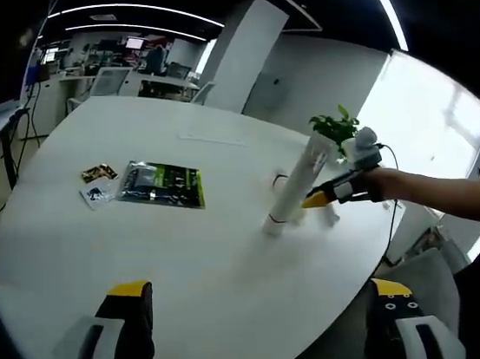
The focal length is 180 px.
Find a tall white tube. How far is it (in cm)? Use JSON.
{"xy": [312, 161], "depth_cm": 24.7}
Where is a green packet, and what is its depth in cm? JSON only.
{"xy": [168, 185], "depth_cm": 31.0}
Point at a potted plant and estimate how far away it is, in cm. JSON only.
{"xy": [340, 130], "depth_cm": 95.7}
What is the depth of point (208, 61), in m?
2.489
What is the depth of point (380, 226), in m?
0.608
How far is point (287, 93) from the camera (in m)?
3.066
